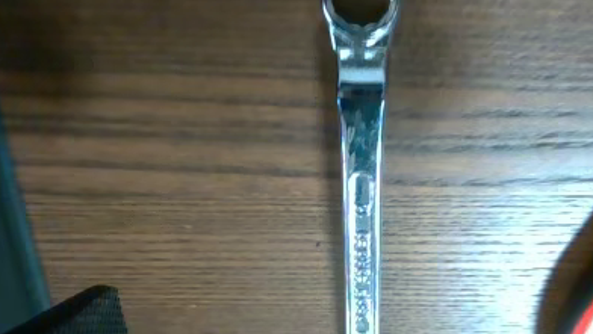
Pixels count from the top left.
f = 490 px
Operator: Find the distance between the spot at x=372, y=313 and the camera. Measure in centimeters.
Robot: 15.2 cm
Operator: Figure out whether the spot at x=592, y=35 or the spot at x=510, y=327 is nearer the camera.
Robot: The spot at x=592, y=35
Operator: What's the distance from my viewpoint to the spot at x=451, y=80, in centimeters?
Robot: 12.4 cm
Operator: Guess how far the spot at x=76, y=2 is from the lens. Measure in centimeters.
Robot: 12.9 cm
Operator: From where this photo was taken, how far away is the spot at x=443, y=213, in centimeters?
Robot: 13.9 cm
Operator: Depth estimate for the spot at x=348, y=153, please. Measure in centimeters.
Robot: 12.2 cm
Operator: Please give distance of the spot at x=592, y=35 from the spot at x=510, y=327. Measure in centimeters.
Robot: 9.3 cm
